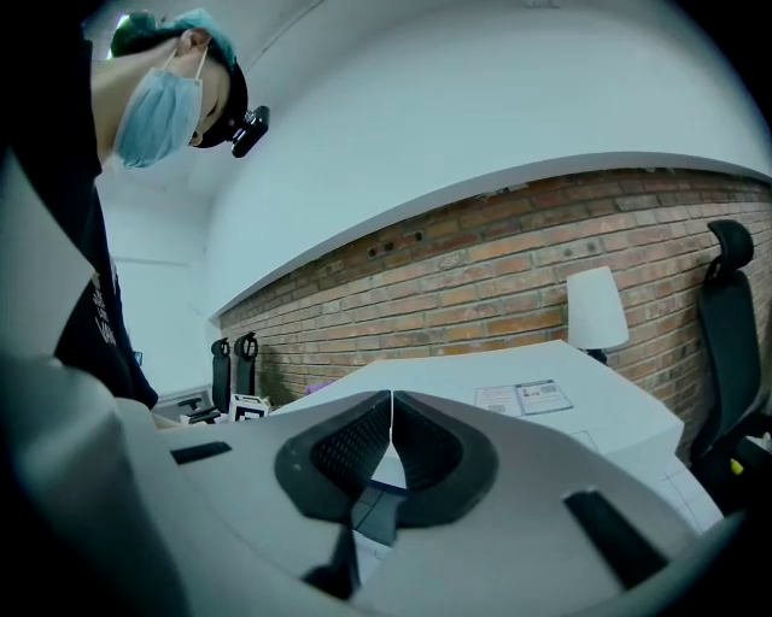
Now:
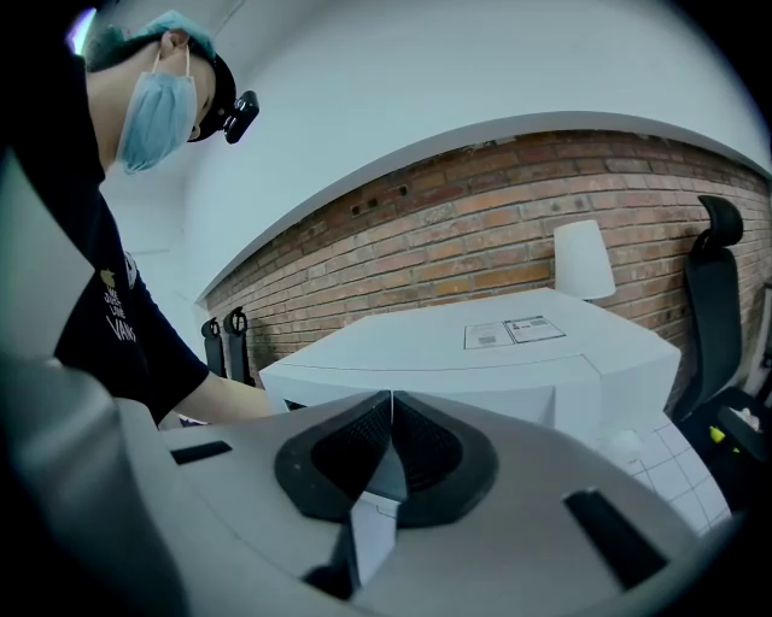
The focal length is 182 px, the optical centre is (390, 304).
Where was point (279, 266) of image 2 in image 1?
[294, 298]
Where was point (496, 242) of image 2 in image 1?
[509, 289]
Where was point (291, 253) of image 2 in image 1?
[307, 287]
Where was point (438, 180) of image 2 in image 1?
[452, 227]
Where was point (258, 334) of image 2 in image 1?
[267, 361]
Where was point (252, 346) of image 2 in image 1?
[260, 371]
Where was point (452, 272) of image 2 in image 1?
[465, 318]
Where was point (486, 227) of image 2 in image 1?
[499, 274]
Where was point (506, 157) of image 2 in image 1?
[518, 203]
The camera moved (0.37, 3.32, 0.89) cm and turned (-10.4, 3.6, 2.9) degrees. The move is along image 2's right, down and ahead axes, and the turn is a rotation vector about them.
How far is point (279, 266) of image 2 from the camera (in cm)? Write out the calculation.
Same point in image 1: (294, 298)
Lens distortion: too large to triangulate
Estimated depth ≈ 87.8 cm
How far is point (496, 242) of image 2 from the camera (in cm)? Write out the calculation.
Same point in image 1: (509, 289)
Lens distortion: too large to triangulate
Estimated depth ≈ 48.2 cm
